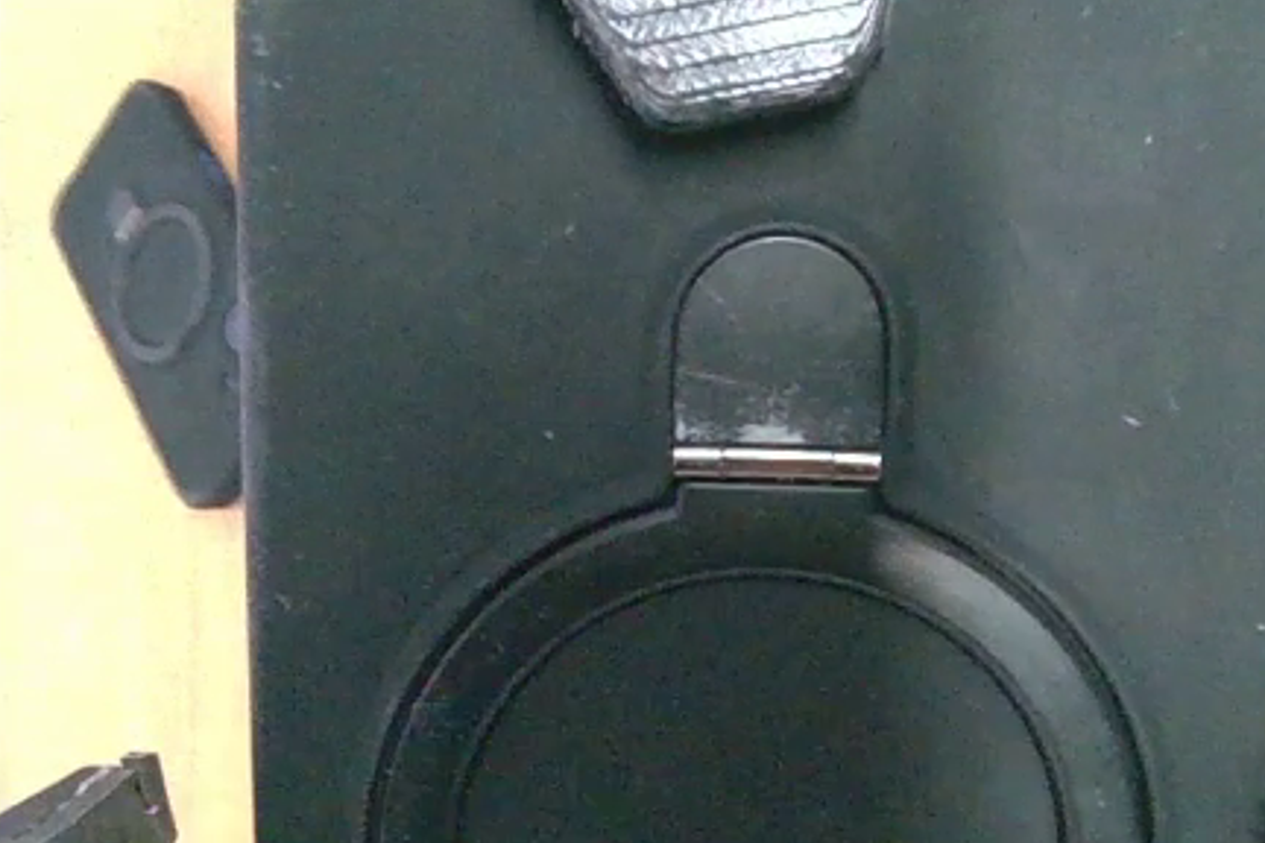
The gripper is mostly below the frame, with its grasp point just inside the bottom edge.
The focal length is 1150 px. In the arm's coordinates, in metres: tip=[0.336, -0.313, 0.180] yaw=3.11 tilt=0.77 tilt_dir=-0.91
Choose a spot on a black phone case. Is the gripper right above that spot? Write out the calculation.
Black phone case: at (800, 291)
Spot straight below the gripper: (684, 830)
Offset right in the image ≈ 0.019 m
Offset up in the image ≈ 0.041 m
Image right, in the arm's axes = (cos(yaw), sin(yaw)) = (cos(3.11), sin(3.11)) = (-1.000, 0.032)
Image up, in the arm's axes = (-sin(yaw), cos(yaw)) = (-0.032, -1.000)
Move = offset right × image right + offset up × image up = 0.019 × (-1.000, 0.032) + 0.041 × (-0.032, -1.000) = (-0.020, -0.040) m
Goal = tip + move = (0.336, -0.313) + (-0.020, -0.040) = (0.316, -0.353) m
Length of the move = √((-0.020)² + (-0.040)²) = 0.045 m
Lined up (within 0.02 m)? 0.045 ≥ 0.02, so no
